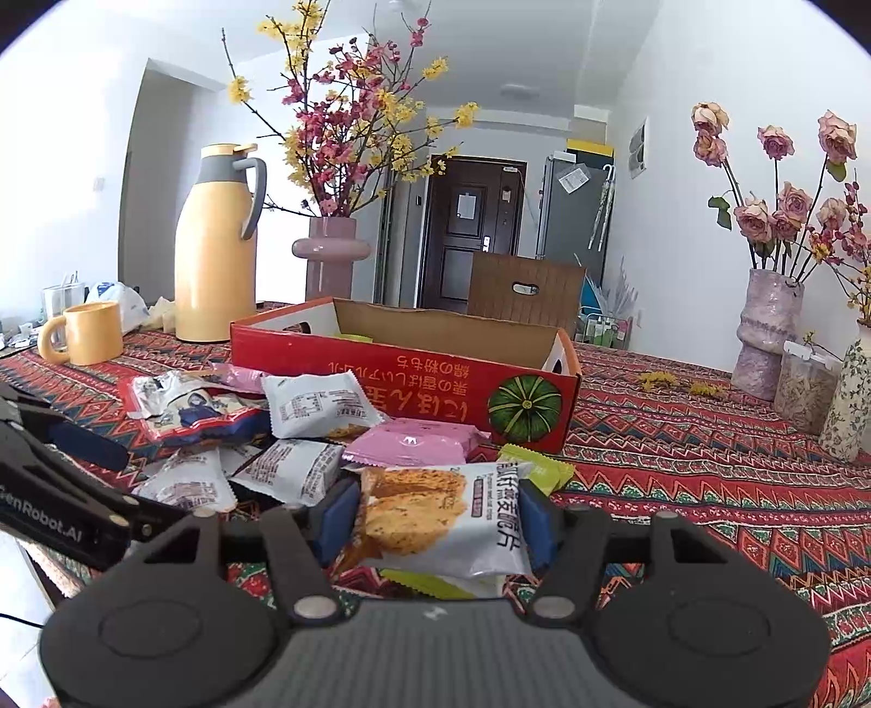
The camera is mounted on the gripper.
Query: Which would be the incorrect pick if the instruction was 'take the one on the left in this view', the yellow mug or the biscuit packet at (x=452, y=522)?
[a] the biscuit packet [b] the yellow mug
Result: a
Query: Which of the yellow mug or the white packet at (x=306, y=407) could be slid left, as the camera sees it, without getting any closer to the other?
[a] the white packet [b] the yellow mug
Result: b
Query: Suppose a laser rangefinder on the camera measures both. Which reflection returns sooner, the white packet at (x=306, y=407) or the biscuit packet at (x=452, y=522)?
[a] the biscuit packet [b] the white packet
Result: a
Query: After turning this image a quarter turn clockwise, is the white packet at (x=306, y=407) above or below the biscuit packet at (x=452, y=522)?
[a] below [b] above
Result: b
